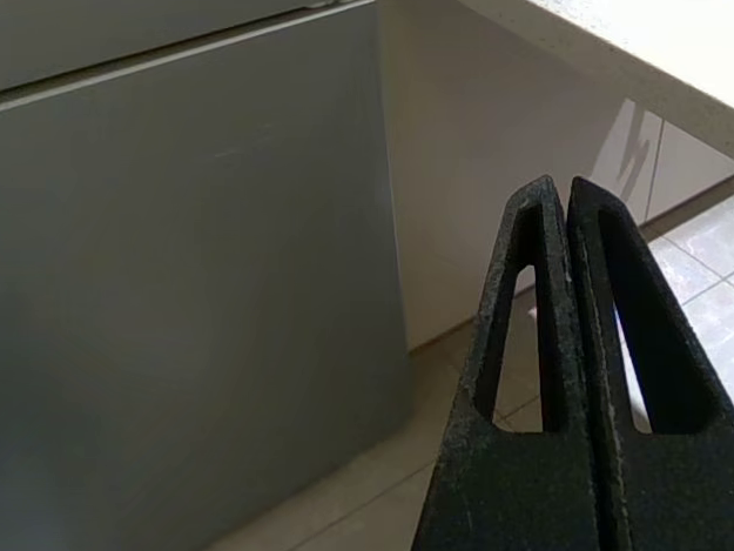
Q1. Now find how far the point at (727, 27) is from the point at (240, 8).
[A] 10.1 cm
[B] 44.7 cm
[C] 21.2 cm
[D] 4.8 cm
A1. B

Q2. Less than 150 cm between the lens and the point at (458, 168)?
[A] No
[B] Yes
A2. B

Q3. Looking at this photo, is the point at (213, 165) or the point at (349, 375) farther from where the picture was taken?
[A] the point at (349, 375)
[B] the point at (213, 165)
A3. A

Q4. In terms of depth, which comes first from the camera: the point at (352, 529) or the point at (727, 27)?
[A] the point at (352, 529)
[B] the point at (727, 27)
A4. B

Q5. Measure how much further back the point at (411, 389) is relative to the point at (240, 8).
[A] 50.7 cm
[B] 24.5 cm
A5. A

